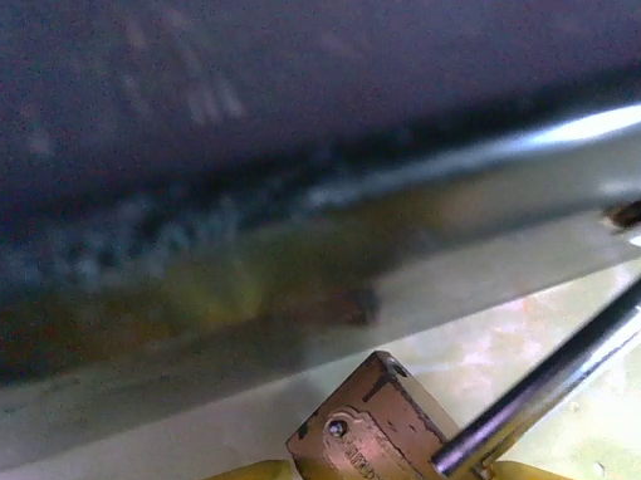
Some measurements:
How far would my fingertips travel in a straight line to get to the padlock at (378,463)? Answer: 0.011m.
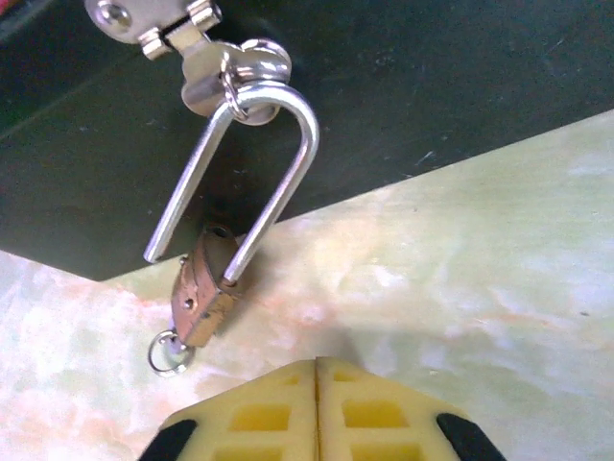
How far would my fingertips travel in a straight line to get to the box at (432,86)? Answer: 0.074m.
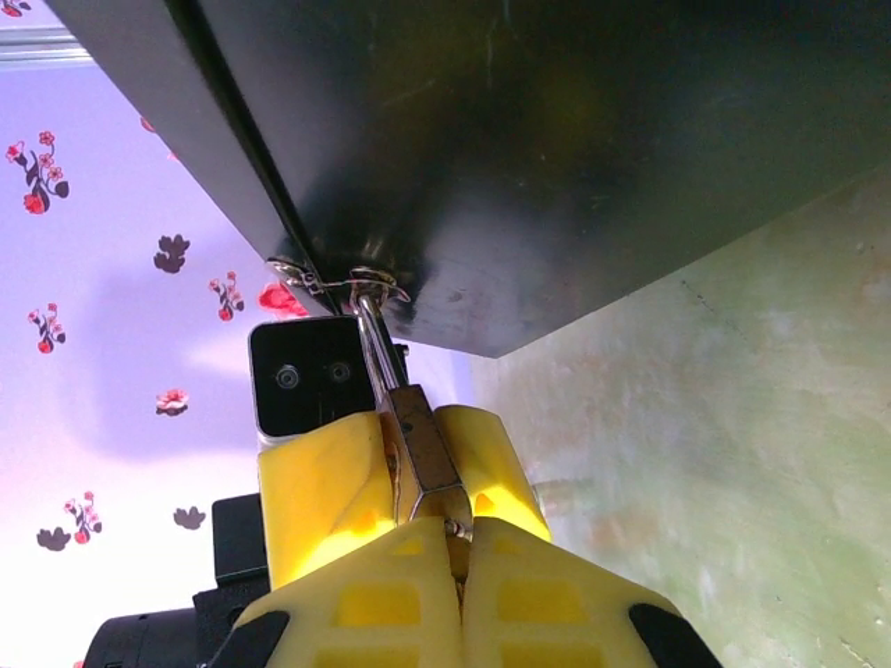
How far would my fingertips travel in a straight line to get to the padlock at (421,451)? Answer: 0.018m.
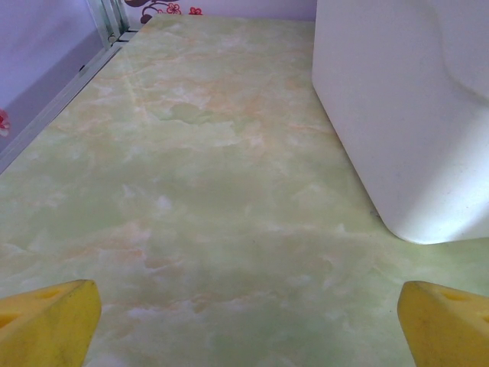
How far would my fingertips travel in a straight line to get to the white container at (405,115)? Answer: 0.107m.
